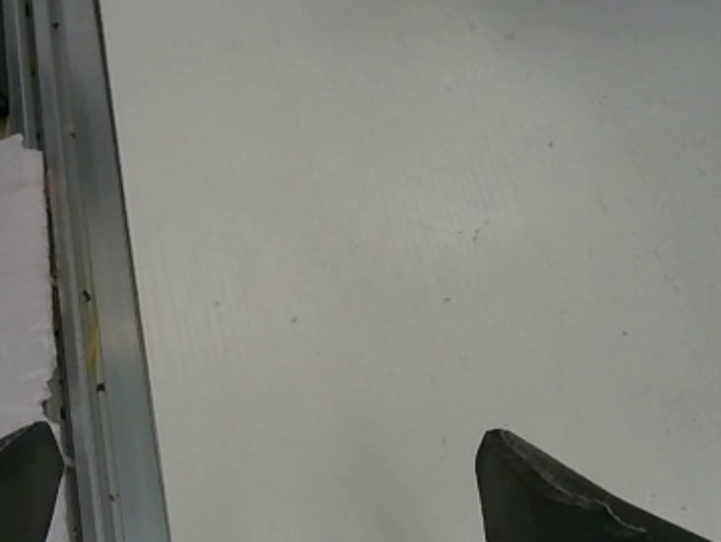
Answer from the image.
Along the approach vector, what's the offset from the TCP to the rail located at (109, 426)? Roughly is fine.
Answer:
118 millimeters.
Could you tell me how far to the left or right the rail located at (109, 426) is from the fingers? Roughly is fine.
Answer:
Left 80 millimeters.
